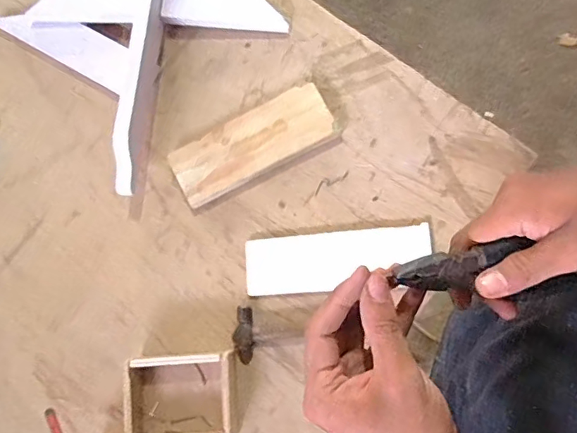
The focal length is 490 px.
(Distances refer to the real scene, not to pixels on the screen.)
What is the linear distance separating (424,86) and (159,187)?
387 mm

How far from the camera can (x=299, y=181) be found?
65.5 cm

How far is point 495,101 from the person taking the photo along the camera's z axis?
1.382 m

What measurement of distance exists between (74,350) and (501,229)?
568 mm

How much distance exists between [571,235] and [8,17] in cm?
80.5

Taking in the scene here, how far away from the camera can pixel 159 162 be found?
681 millimetres

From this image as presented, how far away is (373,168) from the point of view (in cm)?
64.7

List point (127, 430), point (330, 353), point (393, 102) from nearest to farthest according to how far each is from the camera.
point (330, 353) < point (127, 430) < point (393, 102)

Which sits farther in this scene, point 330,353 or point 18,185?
point 18,185

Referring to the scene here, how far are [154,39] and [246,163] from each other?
0.759 feet

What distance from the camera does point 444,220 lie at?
0.620 metres

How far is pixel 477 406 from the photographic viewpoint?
39.7cm

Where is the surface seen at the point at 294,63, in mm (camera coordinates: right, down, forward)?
(9, -214, 686)

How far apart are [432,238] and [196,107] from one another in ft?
1.219

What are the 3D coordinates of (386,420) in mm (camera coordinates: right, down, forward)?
(55, 114, 270)

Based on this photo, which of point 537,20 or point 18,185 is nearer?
point 18,185

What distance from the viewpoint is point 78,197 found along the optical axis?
0.686 metres

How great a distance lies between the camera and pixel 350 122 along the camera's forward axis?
662 mm

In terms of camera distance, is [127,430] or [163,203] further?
[163,203]

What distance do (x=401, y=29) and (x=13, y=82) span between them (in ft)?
3.647

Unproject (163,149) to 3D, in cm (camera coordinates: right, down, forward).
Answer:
(-17.1, -9.3, 68.4)

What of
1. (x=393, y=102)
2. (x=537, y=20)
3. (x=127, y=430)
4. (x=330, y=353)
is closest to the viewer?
(x=330, y=353)

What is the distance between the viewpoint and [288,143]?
65.2 cm
